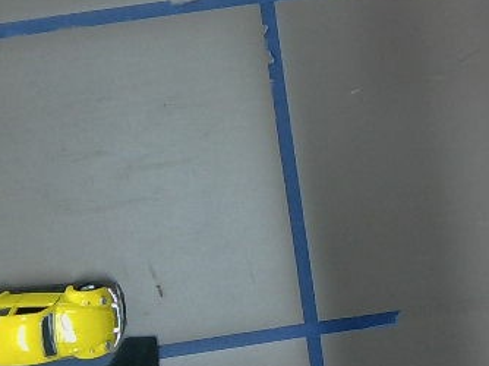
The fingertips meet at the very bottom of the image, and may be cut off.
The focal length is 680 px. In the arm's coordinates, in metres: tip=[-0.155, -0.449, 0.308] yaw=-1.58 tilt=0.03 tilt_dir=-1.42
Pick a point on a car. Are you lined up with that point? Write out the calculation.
Car: pixel (38, 328)
Spot straight below the gripper: (313, 146)
Error right in the picture ≈ -0.185 m
Error up in the picture ≈ -0.114 m
Picture right, in the arm's axes = (cos(yaw), sin(yaw)) = (cos(-1.58), sin(-1.58)) = (-0.009, -1.000)
Picture up, in the arm's axes = (-sin(yaw), cos(yaw)) = (1.000, -0.009)
Move = error right · picture right + error up · picture up = -0.185 · (-0.009, -1.000) + (-0.114) · (1.000, -0.009) = (-0.112, 0.186) m
Goal = tip + move = (-0.155, -0.449) + (-0.112, 0.186) = (-0.267, -0.263) m
Length of the move = √((-0.112)² + 0.186²) = 0.217 m
Lined up (within 0.02 m)? 0.217 ≥ 0.02, so no
